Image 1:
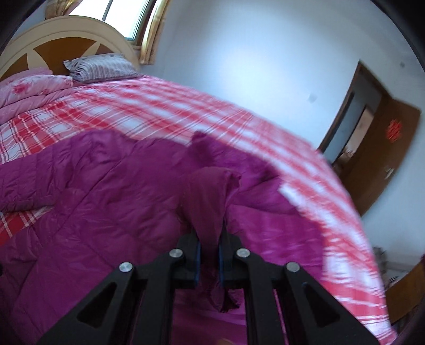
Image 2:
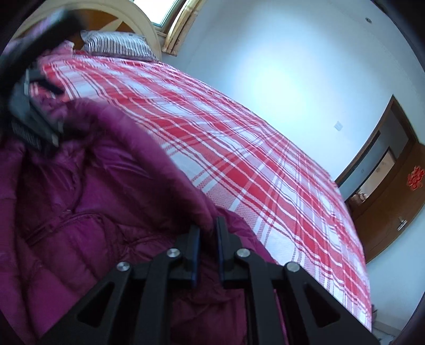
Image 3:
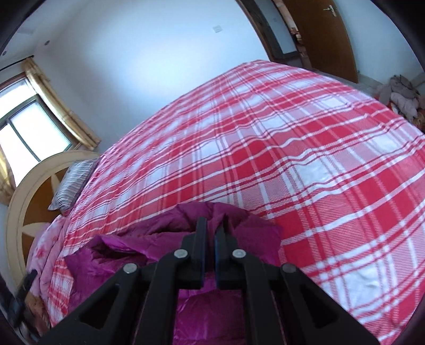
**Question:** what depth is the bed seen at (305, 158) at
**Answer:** The bed seen at (305, 158) sits 8.1 inches from the camera.

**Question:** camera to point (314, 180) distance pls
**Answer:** Point (314, 180) has a depth from the camera of 7.0 inches.

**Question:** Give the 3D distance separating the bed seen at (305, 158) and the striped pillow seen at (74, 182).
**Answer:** The striped pillow seen at (74, 182) lies at a distance from the bed seen at (305, 158) of about 55.1 inches.

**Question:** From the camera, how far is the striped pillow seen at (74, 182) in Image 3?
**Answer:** The striped pillow seen at (74, 182) in Image 3 has a depth from the camera of 37.7 inches.

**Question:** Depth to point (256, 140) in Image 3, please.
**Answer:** Point (256, 140) in Image 3 sits 11.4 inches from the camera.

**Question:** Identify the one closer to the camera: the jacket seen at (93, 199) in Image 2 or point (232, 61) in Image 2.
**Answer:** From the camera's viewpoint, the closer of the jacket seen at (93, 199) in Image 2 and point (232, 61) in Image 2 is the jacket seen at (93, 199) in Image 2.

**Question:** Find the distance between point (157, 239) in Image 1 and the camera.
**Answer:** Judging by eye, point (157, 239) in Image 1 is 6.2 inches from the camera.

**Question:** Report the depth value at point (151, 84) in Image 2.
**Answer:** Point (151, 84) in Image 2 has a depth from the camera of 17.0 inches.

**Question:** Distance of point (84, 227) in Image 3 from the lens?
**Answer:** The distance between the lens and point (84, 227) in Image 3 is 20.1 inches.

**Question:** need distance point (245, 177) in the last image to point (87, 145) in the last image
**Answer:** The vector from point (245, 177) in the last image to point (87, 145) in the last image has a length of 73.0 inches.

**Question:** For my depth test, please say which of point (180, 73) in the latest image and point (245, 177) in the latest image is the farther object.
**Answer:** Out of point (180, 73) in the latest image and point (245, 177) in the latest image, the one further from the camera is point (180, 73) in the latest image.

